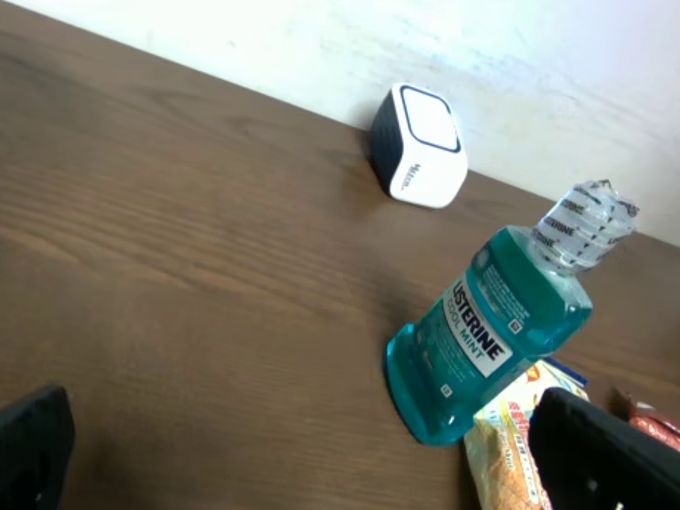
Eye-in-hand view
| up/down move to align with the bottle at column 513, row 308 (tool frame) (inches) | 2.5 down |
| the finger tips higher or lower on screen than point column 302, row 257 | lower |
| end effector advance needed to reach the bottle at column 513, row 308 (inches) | 5.3 |
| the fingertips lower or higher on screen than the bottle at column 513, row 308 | lower |
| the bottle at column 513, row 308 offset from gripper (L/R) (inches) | 4.3 to the right |
